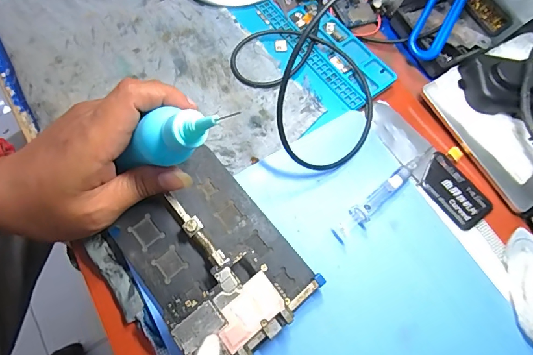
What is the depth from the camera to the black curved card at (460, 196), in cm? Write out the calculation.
Opposite edges: (430, 161), (484, 218)
Actual span across the line of sight ≈ 6.1 cm
Span in pixels = √((484 − 430)² + (218 − 161)²) = 79 px
Focal length ≈ 380 px
Depth = focal length × actual span / span in pixels = 380 × 6.1 / 79 = 29.3 cm
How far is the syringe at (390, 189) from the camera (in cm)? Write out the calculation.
Opposite edges: (334, 234), (435, 152)
Actual span across the line of sight ≈ 9.8 cm
Span in pixels = √((435 − 334)² + (234 − 152)²) = 130 px
Depth = focal length × actual span / span in pixels = 380 × 9.8 / 130 = 28.6 cm
